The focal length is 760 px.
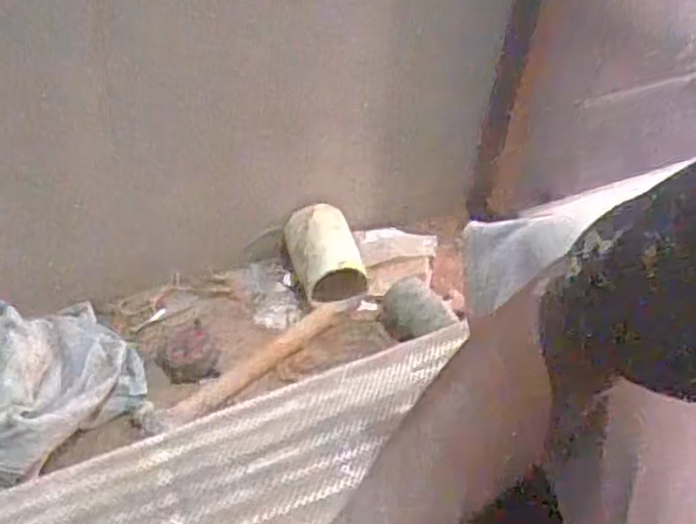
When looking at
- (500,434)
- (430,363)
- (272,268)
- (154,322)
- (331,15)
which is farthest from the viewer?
(272,268)

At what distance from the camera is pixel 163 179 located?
1.049 metres

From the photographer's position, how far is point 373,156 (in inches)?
43.96

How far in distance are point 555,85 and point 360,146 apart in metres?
0.283

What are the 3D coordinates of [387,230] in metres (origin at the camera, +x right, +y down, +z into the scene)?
(0.062, -0.049, 1.190)

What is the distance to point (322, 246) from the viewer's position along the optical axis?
1067mm

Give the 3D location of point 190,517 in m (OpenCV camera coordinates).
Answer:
(-0.160, 0.259, 0.770)

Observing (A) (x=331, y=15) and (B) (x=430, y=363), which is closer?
(A) (x=331, y=15)

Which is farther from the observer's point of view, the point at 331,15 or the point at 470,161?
the point at 470,161

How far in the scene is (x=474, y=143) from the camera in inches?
45.45

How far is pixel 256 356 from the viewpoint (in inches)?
39.74

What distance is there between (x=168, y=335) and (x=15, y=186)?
278 mm

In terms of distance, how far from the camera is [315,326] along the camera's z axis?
104.8 cm

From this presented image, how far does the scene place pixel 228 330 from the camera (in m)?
1.022

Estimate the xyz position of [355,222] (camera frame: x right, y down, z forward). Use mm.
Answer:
(11, -66, 1263)

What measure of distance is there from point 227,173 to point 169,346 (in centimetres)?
25.3

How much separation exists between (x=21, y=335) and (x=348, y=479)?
426 mm

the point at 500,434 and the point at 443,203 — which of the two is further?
the point at 443,203

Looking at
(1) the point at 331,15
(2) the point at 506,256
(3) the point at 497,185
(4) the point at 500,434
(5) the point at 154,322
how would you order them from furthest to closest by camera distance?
(3) the point at 497,185 > (5) the point at 154,322 > (1) the point at 331,15 > (2) the point at 506,256 > (4) the point at 500,434

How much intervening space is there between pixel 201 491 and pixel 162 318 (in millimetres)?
309

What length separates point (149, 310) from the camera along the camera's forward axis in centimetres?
104.5

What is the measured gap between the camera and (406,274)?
113.7 cm

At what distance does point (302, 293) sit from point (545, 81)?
1.454 feet
